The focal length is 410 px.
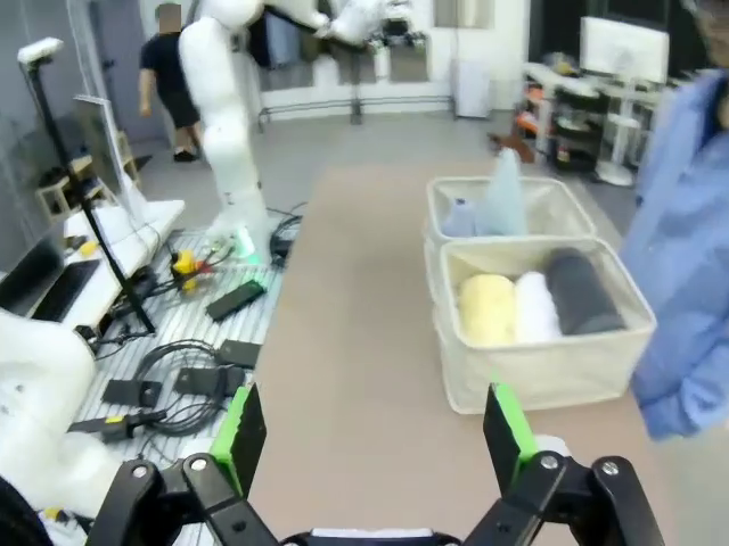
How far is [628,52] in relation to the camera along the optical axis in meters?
2.245

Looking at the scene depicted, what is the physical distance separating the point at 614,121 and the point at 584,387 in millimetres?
2911

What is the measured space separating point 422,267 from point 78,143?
3.853 meters

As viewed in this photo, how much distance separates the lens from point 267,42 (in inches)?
146.18

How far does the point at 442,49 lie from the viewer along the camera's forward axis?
3.724m

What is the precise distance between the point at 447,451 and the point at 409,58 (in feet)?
13.775

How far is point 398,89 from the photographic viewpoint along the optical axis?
4.061 metres

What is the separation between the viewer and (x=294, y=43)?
375.7cm

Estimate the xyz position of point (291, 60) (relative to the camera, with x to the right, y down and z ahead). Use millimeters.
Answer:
(-782, -2332, 3888)

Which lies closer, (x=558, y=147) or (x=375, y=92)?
(x=558, y=147)

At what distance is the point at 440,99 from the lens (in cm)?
407.9

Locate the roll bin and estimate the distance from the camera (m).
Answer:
[547,370], 0.478 m

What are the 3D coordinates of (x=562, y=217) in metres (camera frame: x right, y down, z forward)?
(0.396, -0.129, 0.763)

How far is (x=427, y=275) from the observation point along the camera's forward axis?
785 millimetres

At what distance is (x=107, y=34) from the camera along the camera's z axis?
322.1cm

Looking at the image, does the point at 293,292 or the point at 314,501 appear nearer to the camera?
the point at 314,501

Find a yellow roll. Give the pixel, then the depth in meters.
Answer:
[485, 307], 0.591 meters

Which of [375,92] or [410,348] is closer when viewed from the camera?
[410,348]

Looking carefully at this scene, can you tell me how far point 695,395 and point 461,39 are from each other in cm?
408.9
